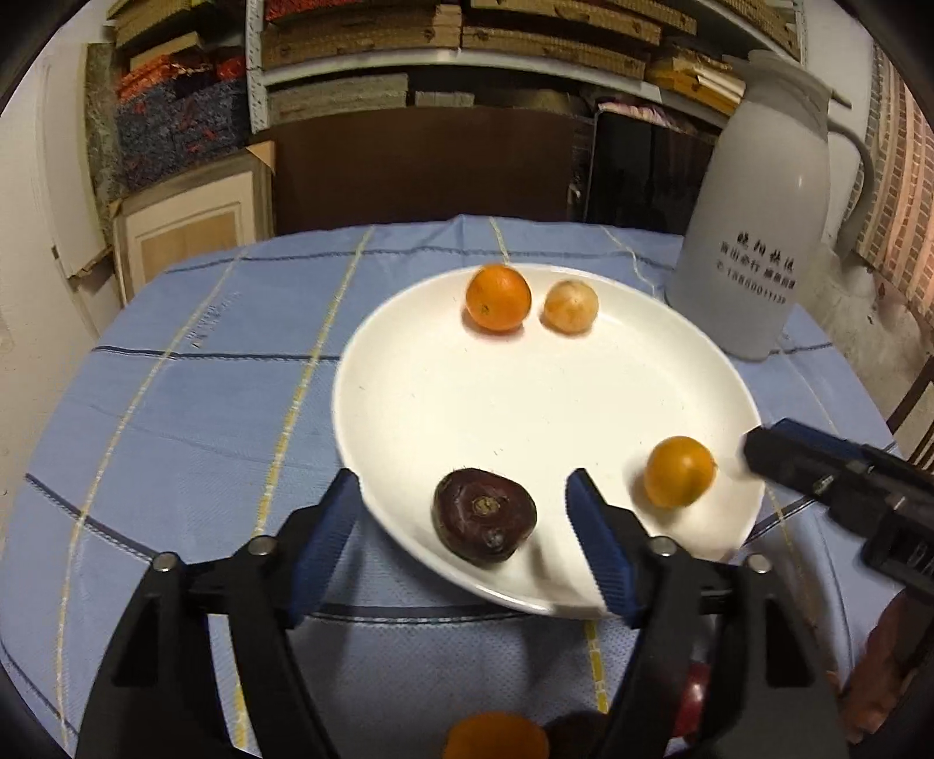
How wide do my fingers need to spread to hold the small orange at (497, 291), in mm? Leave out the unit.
44
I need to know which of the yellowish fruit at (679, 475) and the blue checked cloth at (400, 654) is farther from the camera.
yellowish fruit
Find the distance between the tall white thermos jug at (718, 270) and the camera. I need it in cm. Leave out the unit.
24.7
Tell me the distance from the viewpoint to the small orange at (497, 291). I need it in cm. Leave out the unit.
23.1
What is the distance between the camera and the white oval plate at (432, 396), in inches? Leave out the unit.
8.5
